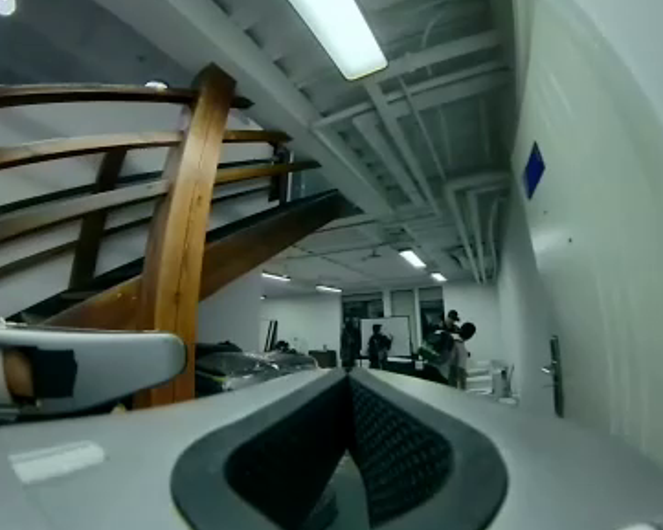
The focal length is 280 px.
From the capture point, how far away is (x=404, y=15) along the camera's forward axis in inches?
36.07

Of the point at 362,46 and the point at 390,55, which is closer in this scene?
the point at 362,46

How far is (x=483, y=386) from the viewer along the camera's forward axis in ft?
11.847

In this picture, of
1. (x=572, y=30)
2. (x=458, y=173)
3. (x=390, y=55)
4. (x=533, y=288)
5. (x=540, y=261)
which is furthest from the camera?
(x=458, y=173)

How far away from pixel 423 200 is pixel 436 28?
55.54 inches

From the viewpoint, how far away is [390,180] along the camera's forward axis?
2432 millimetres

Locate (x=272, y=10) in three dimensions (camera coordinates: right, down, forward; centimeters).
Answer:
(-28.2, -110.0, 91.8)

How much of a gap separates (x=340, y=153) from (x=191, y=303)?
4.350ft

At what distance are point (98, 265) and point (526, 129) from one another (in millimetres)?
2584

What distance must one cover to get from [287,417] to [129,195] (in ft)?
3.277

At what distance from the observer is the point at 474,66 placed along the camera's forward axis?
37.88 inches

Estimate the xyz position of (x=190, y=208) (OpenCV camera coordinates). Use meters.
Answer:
(-0.483, -0.185, 0.884)

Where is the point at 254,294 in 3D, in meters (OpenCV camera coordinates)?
(-0.847, 0.329, 3.030)

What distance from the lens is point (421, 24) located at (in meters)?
0.949

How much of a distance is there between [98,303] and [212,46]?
3.450 feet

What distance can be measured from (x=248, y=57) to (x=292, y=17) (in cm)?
27.3

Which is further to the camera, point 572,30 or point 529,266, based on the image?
point 529,266

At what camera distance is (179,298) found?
0.825 meters

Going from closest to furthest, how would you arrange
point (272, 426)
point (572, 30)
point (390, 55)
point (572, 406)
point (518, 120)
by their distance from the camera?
point (272, 426) → point (572, 30) → point (572, 406) → point (518, 120) → point (390, 55)

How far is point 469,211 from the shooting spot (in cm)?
229.3

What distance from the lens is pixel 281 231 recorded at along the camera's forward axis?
59.79 inches

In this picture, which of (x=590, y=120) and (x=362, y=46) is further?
(x=362, y=46)

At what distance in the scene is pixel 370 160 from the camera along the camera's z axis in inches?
83.23
